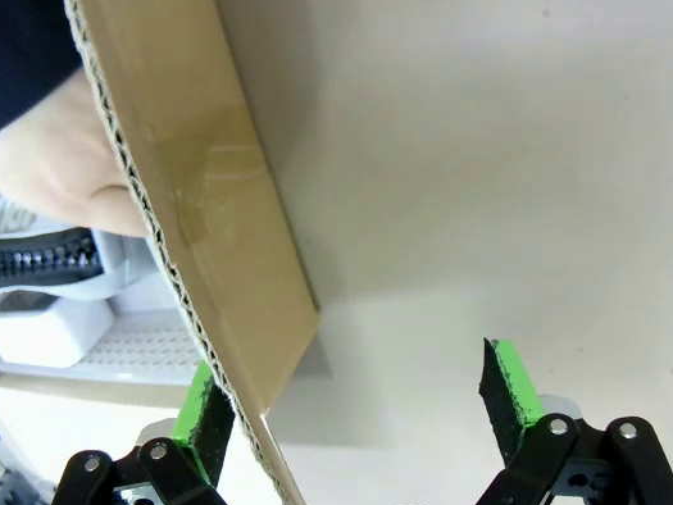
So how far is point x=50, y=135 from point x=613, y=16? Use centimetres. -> 27.1
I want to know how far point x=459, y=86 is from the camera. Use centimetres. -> 23.1
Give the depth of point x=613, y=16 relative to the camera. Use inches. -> 7.4
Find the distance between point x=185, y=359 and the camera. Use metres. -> 0.300
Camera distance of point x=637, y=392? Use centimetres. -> 27.4
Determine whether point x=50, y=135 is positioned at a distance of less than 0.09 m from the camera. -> No.
